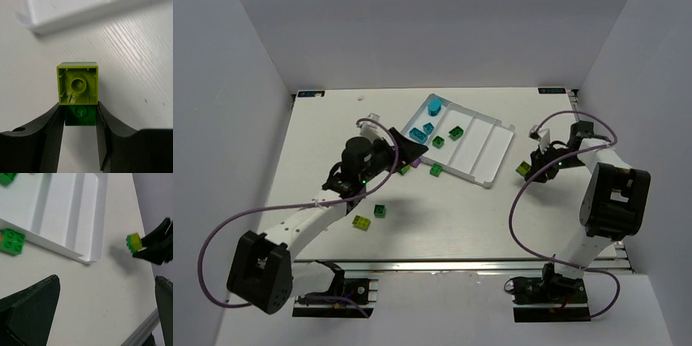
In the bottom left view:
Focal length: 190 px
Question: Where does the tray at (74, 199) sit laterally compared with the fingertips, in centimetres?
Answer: 8.5 cm left to line up with the tray at (74, 199).

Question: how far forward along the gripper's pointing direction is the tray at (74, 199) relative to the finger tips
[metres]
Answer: About 0.295 m, forward only.

